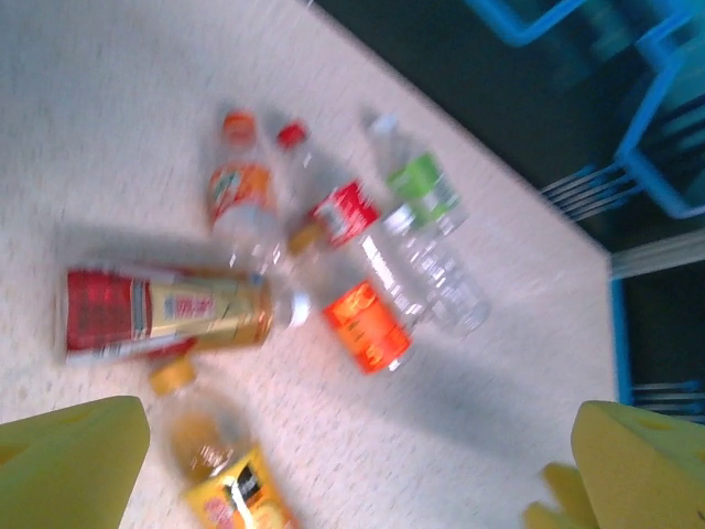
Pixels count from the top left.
In an image editor, if I drag the gripper horizontally until it overlaps the orange juice bottle seen at 231,493, which direction, right or left, do I drag?
=> Left
Which way should the orange juice bottle seen at 231,493 slide to get farther from the centre of the photo, right or left?
=> Left
